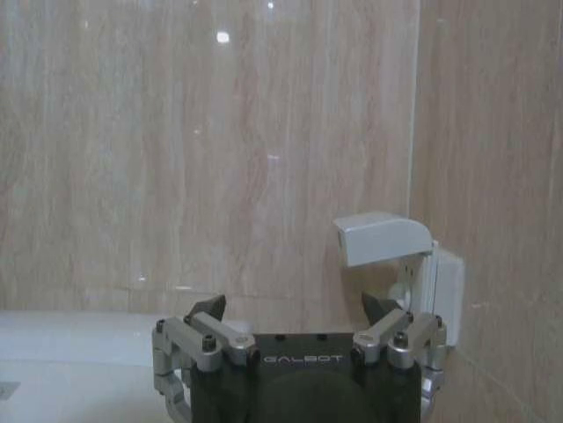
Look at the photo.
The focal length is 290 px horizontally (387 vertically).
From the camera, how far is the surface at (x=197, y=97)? About 453 mm.
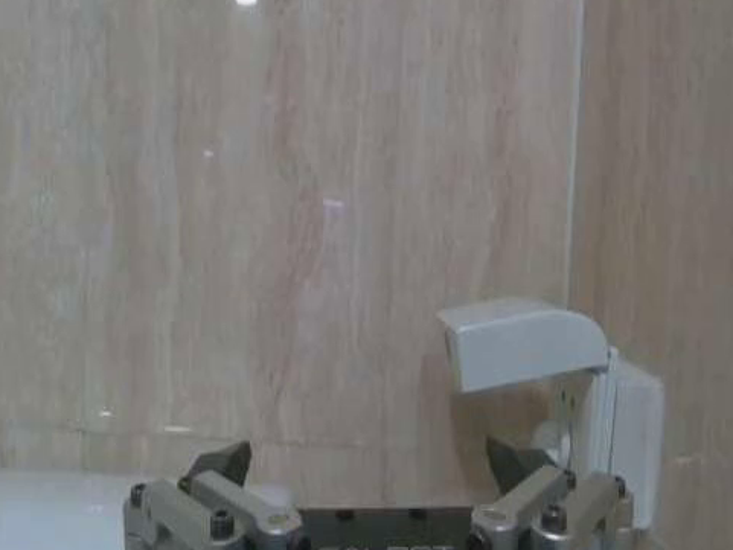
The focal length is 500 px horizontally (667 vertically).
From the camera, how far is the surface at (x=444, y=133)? About 458 mm.
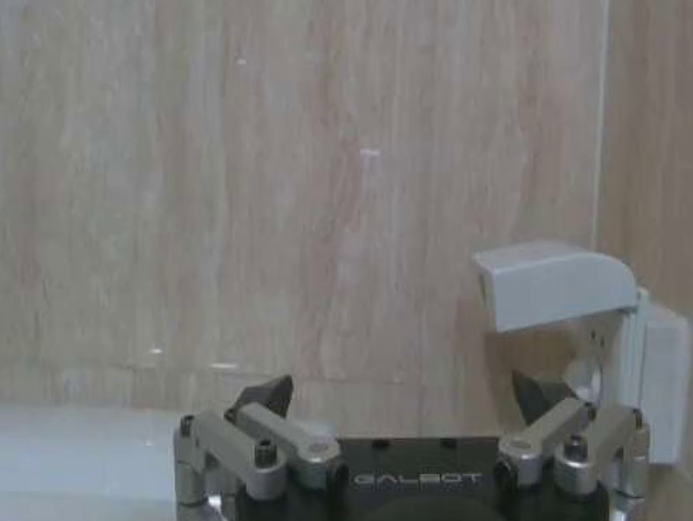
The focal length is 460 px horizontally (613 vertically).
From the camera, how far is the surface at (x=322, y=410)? About 463 mm.
